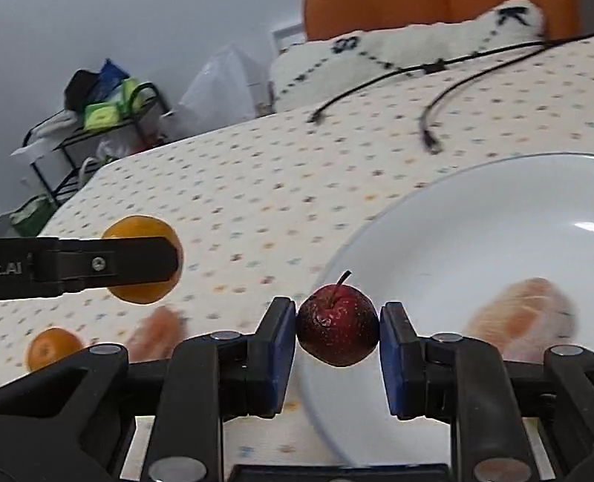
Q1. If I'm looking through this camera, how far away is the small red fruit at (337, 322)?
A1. From the lens, the small red fruit at (337, 322) is about 13.2 cm away.

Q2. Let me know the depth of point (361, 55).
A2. Seen from the camera, point (361, 55) lies at a depth of 81.4 cm.

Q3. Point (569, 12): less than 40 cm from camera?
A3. Nope.

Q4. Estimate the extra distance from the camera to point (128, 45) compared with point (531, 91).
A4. Relative to the camera, point (128, 45) is deeper than point (531, 91) by 149.0 cm.

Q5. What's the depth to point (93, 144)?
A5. Point (93, 144) appears at a camera distance of 213.4 cm.

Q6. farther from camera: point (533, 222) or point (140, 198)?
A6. Depth comparison of point (533, 222) and point (140, 198): the farther is point (140, 198).

